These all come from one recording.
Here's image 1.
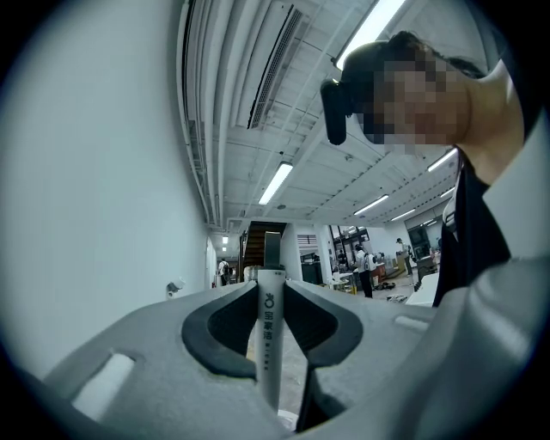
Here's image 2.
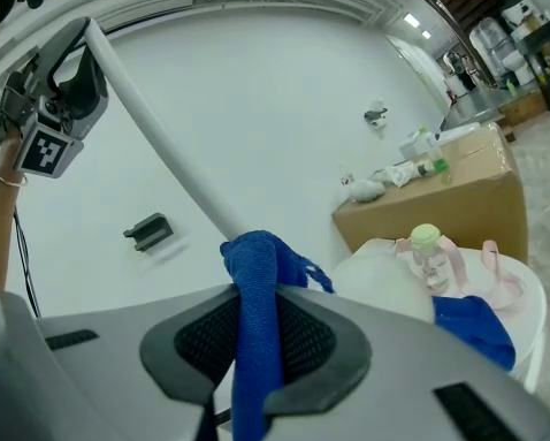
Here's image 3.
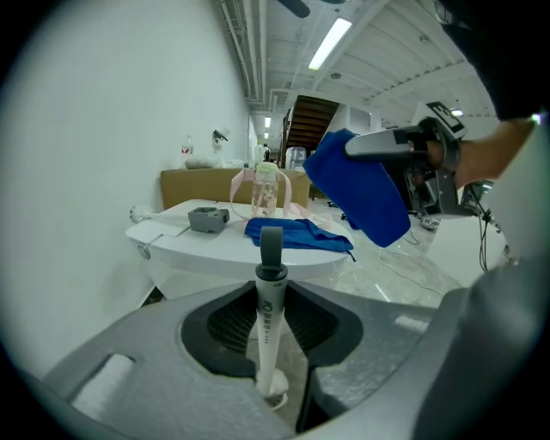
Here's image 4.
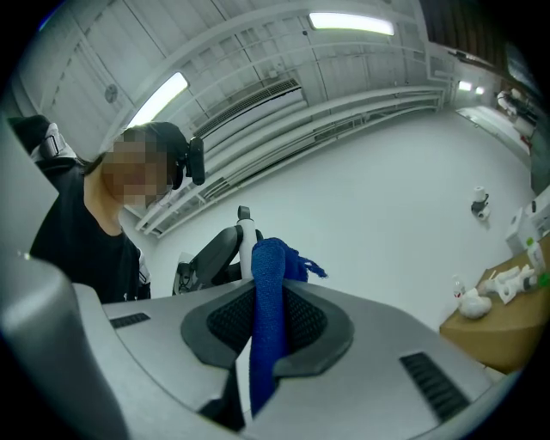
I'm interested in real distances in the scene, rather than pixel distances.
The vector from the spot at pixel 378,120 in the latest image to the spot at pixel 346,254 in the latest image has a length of 1.80 meters.
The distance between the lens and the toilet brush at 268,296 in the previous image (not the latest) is 0.09 meters.
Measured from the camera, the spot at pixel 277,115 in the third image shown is 3.83 meters away.
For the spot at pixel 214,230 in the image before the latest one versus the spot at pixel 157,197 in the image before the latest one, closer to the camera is the spot at pixel 214,230 in the image before the latest one.
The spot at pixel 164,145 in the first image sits 0.90 meters from the camera.
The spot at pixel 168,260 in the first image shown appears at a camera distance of 1.16 meters.
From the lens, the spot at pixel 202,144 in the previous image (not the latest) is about 1.03 meters away.
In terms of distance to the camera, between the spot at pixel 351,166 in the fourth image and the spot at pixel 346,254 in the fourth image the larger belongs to the spot at pixel 351,166 in the fourth image.
